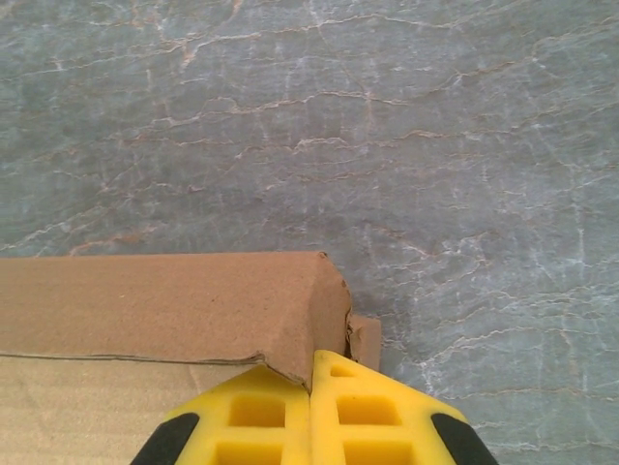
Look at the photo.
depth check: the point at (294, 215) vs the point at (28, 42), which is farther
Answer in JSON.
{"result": "point at (28, 42)"}
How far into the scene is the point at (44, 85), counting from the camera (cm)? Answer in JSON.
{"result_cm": 36}
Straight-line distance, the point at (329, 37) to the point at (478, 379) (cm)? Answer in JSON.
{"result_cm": 28}
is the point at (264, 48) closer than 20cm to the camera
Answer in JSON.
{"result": false}
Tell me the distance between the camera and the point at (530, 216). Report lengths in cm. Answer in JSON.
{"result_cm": 25}
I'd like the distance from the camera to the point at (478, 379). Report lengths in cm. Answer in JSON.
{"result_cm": 24}
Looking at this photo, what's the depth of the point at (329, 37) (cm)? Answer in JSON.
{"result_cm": 31}
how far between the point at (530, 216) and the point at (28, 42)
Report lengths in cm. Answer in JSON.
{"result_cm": 48}
